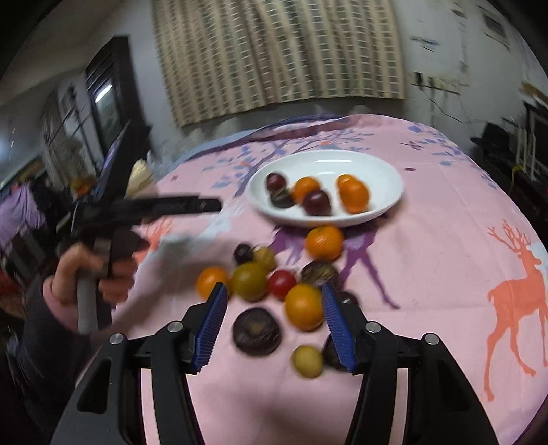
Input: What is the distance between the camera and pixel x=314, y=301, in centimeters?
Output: 16.4cm
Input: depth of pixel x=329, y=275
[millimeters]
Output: 195mm
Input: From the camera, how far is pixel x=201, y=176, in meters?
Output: 0.528m
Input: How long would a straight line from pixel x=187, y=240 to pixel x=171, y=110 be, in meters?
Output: 1.454m
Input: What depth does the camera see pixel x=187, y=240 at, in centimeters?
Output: 31.7cm
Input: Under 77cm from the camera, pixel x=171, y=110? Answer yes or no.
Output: no
